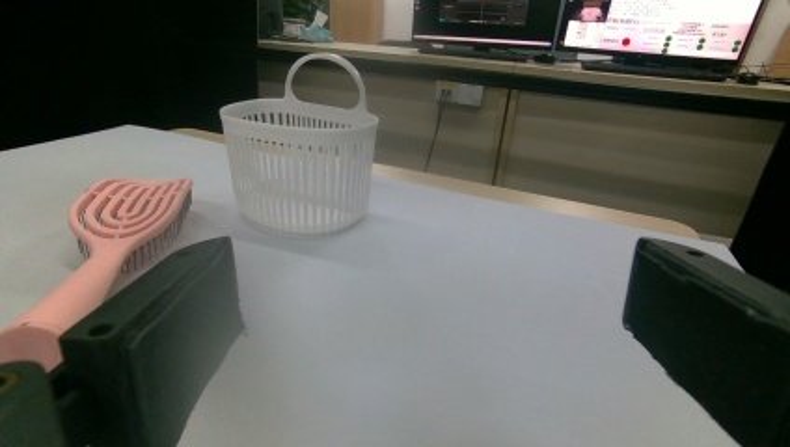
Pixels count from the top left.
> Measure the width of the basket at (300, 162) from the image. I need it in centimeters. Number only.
12.5
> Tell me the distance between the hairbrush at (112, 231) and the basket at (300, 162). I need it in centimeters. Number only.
13.9
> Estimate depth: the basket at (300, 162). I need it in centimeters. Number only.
31.6
